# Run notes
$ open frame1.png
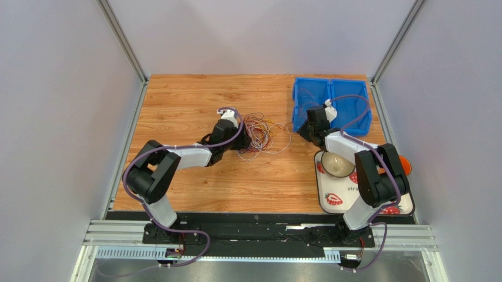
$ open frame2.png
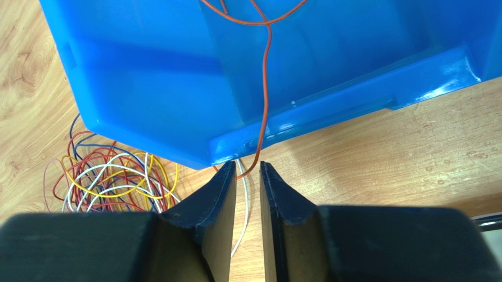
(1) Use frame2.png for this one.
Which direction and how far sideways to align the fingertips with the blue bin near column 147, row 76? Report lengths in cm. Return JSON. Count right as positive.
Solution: {"right_cm": -5.0}
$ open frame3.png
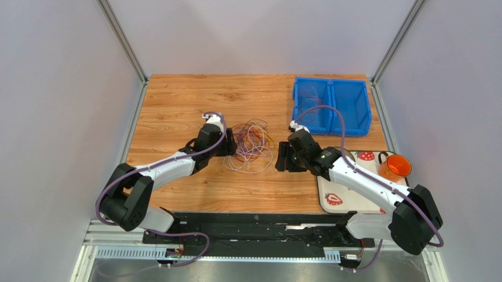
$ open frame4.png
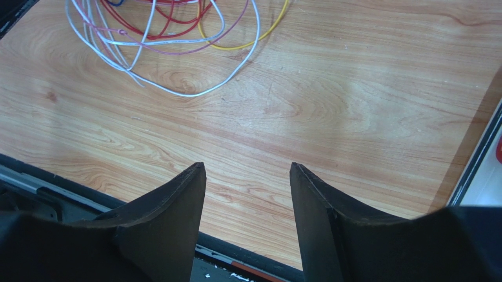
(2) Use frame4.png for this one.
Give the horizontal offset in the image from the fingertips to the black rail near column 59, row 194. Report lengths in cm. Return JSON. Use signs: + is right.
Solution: {"right_cm": -28.1}
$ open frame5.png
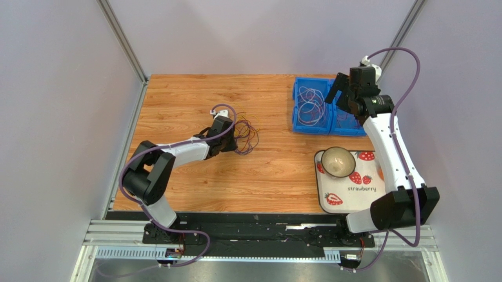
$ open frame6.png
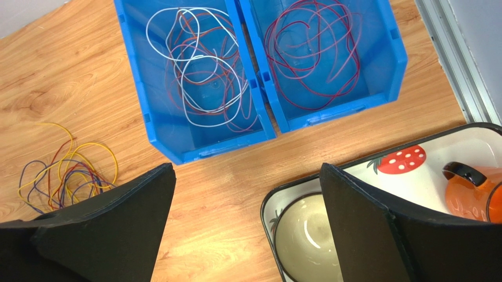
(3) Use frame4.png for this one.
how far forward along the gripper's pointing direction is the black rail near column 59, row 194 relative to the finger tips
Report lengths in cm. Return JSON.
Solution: {"estimate_cm": 9.2}
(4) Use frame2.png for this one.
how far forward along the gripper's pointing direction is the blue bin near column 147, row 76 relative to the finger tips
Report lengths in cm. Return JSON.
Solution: {"estimate_cm": 2.4}
